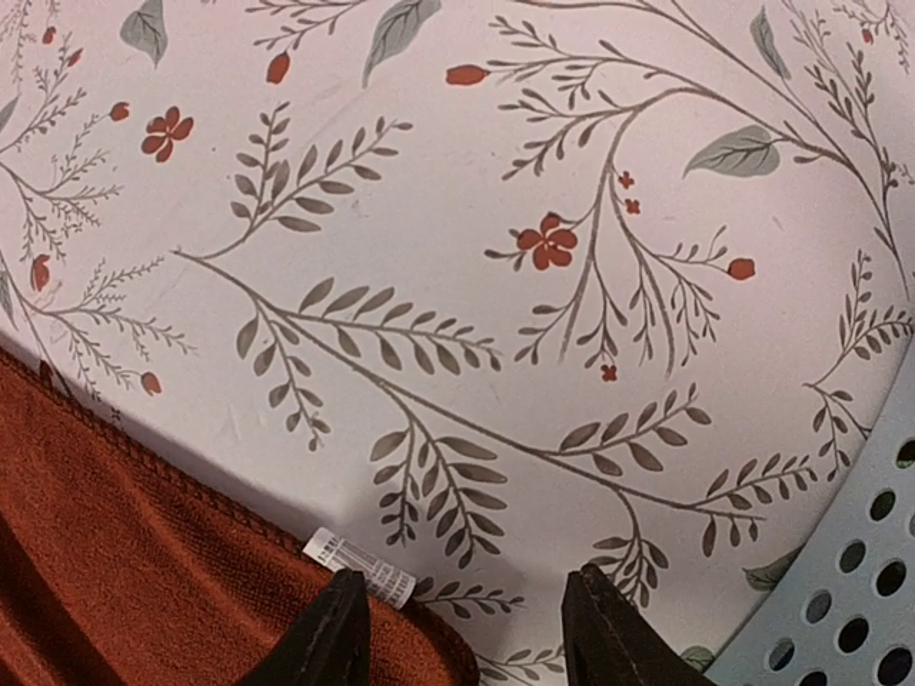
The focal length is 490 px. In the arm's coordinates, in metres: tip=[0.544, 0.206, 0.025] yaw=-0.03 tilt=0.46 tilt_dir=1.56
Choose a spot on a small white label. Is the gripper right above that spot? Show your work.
Small white label: pixel (329, 549)
Going straight down, the gripper lands at: (466, 560)
Offset right in the image ≈ -0.033 m
Offset up in the image ≈ 0.003 m
Image right, in the arm's axes = (cos(yaw), sin(yaw)) = (cos(-0.03), sin(-0.03)) = (1.000, -0.030)
Image up, in the arm's axes = (-sin(yaw), cos(yaw)) = (0.030, 1.000)
Move = offset right · image right + offset up · image up = -0.033 · (1.000, -0.030) + 0.003 · (0.030, 1.000) = (-0.033, 0.004) m
New position = tip + move = (0.544, 0.206) + (-0.033, 0.004) = (0.511, 0.210) m
Length of the move = √((-0.033)² + 0.004²) = 0.033 m
Lined up (within 0.02 m)? 0.033 ≥ 0.02, so no
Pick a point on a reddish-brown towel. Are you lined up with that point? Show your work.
Reddish-brown towel: pixel (140, 579)
Going straight down, the gripper lands at: (466, 560)
Offset right in the image ≈ -0.094 m
Offset up in the image ≈ -0.015 m
Image right, in the arm's axes = (cos(yaw), sin(yaw)) = (cos(-0.03), sin(-0.03)) = (1.000, -0.030)
Image up, in the arm's axes = (-sin(yaw), cos(yaw)) = (0.030, 1.000)
Move = offset right · image right + offset up · image up = -0.094 · (1.000, -0.030) + (-0.015) · (0.030, 1.000) = (-0.094, -0.012) m
New position = tip + move = (0.544, 0.206) + (-0.094, -0.012) = (0.450, 0.194) m
Length of the move = √((-0.094)² + (-0.012)²) = 0.095 m
Lined up (within 0.02 m)? 0.095 ≥ 0.02, so no
